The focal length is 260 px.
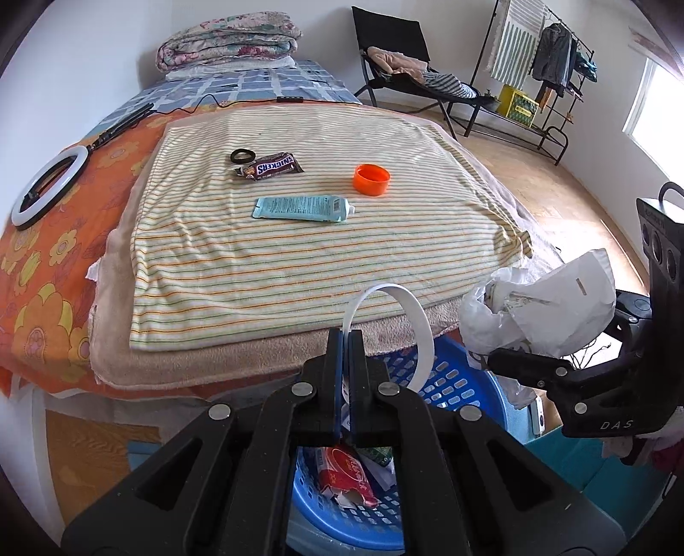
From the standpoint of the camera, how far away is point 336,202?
28.0cm

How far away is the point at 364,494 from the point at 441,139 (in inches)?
26.69

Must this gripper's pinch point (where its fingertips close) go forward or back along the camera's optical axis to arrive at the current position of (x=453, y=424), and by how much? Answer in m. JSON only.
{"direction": "back", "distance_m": 0.066}

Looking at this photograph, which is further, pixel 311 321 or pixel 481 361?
pixel 311 321

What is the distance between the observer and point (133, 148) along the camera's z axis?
1.189 ft

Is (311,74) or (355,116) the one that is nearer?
(355,116)

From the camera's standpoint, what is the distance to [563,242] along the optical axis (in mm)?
1001

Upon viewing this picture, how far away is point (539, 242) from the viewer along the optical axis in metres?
0.36

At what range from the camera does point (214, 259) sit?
22.7 cm

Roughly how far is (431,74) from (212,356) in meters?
1.52

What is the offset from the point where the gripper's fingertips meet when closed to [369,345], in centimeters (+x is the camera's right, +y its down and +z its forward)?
(2.2, 2.8, 8.1)

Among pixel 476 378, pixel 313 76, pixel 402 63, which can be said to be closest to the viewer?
pixel 476 378

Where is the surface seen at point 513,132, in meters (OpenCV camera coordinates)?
(1.720, -1.385, 1.975)

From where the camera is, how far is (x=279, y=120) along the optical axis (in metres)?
0.43

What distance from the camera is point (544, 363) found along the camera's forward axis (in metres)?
0.10

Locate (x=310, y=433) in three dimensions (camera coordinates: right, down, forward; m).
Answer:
(-0.009, 0.046, 0.064)

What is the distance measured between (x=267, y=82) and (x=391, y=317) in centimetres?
97.4

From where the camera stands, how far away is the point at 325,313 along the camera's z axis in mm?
214

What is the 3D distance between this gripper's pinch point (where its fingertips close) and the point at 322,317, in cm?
7.8

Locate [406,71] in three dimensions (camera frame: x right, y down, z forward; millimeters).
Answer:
(336, -1043, 1066)

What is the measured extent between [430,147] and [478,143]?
1.50 meters

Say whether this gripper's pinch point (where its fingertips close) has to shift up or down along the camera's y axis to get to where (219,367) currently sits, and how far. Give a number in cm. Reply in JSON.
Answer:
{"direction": "down", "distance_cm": 4.0}

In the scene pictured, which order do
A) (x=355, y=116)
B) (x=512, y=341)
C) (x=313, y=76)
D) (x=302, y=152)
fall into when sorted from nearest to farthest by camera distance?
(x=512, y=341) < (x=302, y=152) < (x=355, y=116) < (x=313, y=76)

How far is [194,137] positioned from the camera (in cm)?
36.5

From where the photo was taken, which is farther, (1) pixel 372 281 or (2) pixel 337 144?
(2) pixel 337 144

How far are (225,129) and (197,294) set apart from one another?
1.068 feet

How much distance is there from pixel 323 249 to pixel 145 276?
0.18 meters
